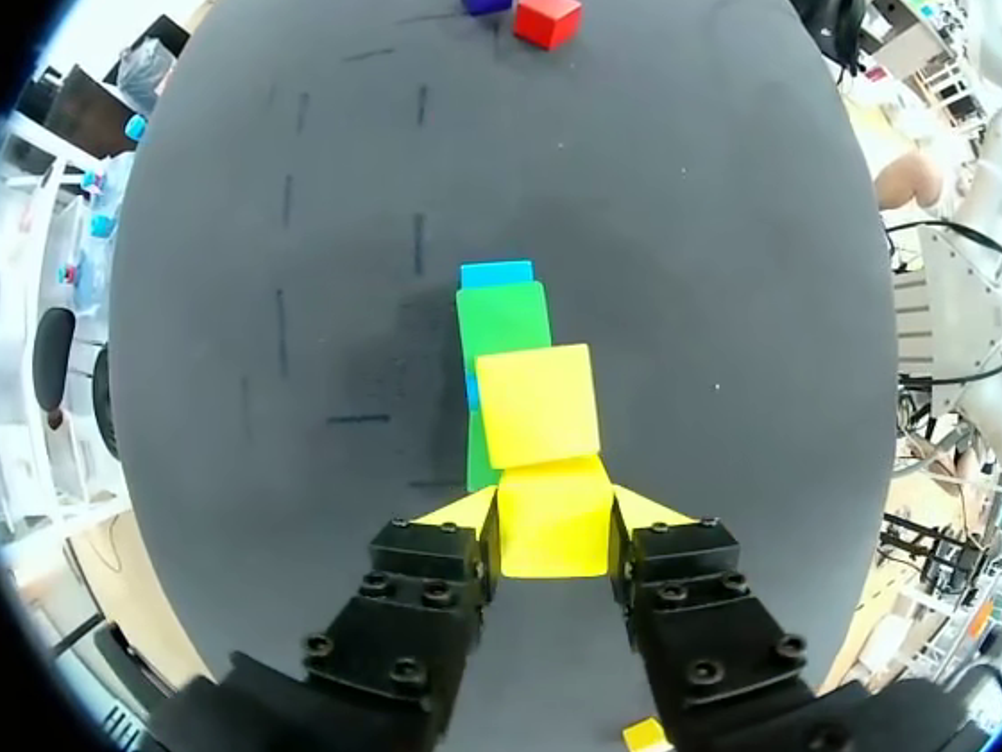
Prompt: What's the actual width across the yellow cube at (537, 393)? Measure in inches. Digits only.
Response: 1.2

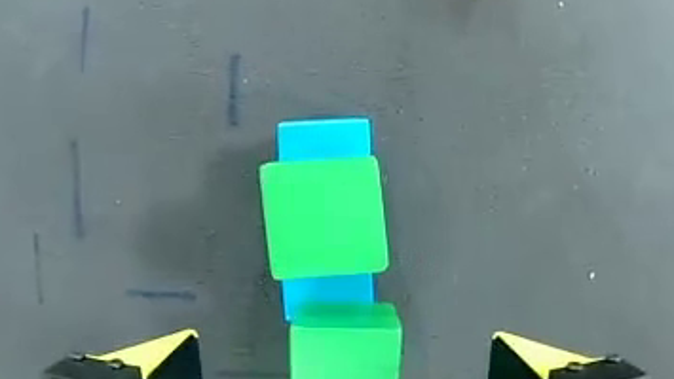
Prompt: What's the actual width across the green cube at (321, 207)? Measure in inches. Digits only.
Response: 1.2

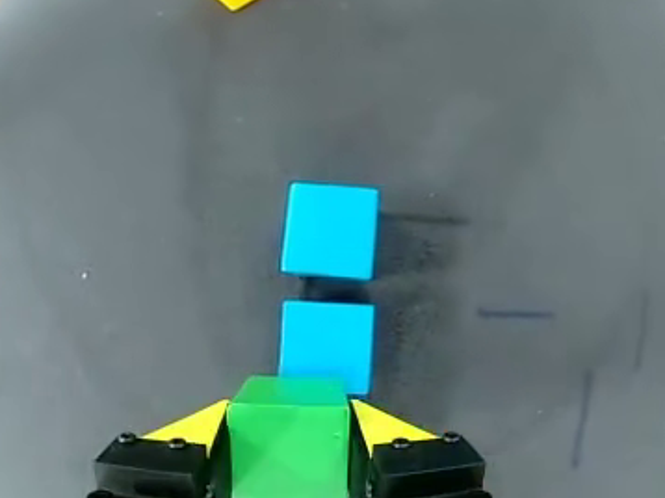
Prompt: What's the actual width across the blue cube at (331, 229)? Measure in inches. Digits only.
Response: 1.2

